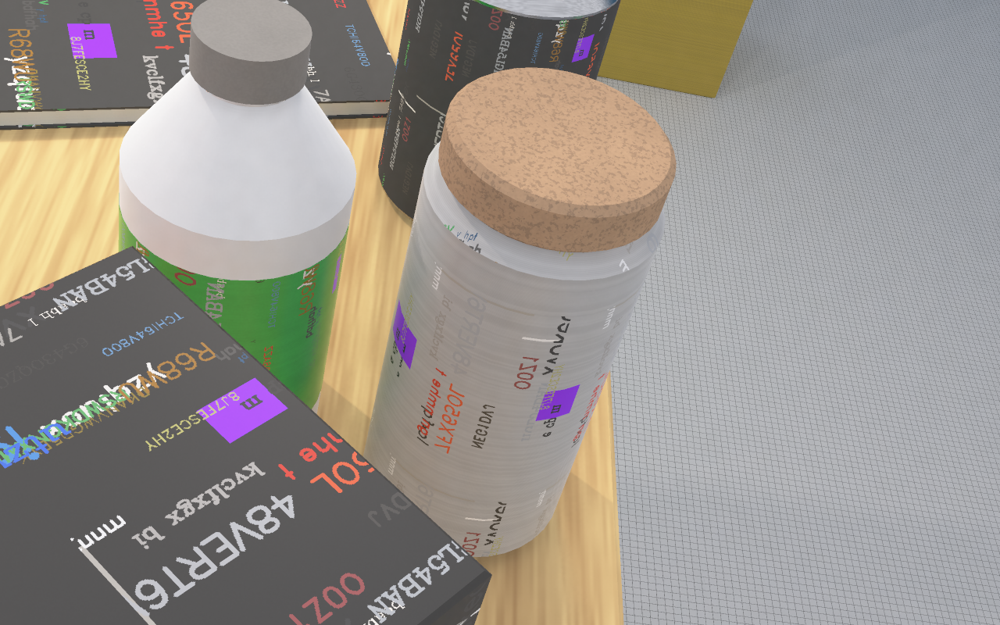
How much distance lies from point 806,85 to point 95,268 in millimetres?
2392

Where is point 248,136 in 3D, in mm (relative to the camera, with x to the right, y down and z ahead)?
(-64, -45, 329)

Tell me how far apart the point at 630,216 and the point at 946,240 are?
79.43 inches

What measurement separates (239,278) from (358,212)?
0.538 feet

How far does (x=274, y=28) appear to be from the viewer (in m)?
0.327

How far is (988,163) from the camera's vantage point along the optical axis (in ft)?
7.838

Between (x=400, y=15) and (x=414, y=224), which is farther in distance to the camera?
(x=400, y=15)

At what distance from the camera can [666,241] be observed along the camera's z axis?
2.030 meters

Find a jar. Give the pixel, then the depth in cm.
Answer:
(516, 298), 31.8 cm

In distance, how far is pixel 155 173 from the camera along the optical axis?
0.335 m

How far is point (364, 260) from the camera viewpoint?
485 millimetres

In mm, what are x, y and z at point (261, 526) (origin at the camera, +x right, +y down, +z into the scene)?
(-29, 26, 160)

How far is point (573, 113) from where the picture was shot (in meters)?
0.328

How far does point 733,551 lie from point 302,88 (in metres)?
1.372

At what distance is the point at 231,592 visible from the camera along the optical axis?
153 mm

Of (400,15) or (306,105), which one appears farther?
(400,15)

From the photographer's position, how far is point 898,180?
2.287 metres
